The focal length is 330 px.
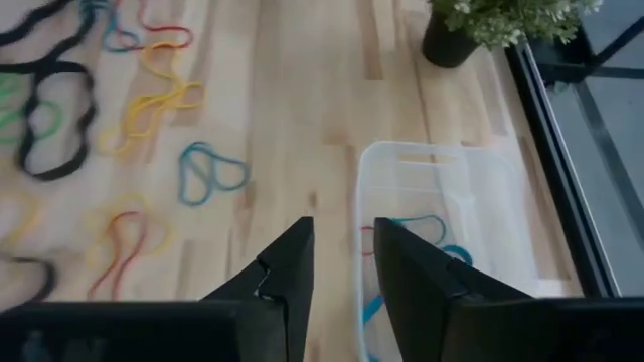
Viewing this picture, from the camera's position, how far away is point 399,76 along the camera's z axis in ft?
1.401

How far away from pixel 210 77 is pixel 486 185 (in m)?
0.349

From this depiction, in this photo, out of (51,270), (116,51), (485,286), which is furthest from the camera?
(116,51)

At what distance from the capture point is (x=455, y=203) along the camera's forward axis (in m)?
0.359

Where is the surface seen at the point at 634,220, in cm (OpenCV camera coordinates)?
(132.0, 17.6, 136.2)

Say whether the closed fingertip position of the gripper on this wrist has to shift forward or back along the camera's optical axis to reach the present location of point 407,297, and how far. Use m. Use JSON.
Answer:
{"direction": "back", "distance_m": 0.031}

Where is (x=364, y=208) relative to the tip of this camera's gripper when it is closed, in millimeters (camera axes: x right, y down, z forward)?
(37, 13, 237)

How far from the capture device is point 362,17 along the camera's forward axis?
0.467 meters

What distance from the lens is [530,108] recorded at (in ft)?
1.373

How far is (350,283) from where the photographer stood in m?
0.314

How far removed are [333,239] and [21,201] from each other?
306 mm

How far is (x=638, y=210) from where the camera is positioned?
1384 mm

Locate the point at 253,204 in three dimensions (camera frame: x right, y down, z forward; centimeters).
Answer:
(-6.8, 2.6, 33.7)

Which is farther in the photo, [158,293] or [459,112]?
[459,112]

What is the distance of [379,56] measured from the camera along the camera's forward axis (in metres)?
0.439

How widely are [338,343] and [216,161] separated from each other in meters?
0.218

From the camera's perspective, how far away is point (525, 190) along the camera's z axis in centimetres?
37.6

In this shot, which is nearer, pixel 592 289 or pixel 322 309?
pixel 322 309

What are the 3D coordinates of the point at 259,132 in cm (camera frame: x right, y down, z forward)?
(-6.9, -5.3, 37.3)

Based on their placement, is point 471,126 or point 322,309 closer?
point 322,309

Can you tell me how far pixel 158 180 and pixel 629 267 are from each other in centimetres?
170.3

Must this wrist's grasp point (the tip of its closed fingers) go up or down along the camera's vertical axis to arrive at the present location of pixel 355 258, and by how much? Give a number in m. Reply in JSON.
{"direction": "down", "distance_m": 0.060}

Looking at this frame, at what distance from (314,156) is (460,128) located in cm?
18.7

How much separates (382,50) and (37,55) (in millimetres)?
425

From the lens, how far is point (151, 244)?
12.26 inches

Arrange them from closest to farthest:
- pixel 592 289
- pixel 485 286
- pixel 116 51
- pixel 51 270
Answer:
pixel 485 286
pixel 51 270
pixel 592 289
pixel 116 51

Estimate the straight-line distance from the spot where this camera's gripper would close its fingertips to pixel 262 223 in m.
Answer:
0.233
